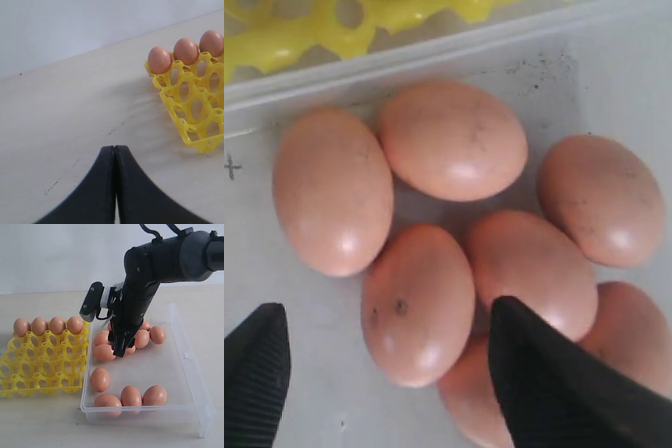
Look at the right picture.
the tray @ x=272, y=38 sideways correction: 3.6 cm left
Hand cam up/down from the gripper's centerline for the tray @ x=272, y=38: up
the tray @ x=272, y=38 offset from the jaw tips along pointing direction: 5.8 cm
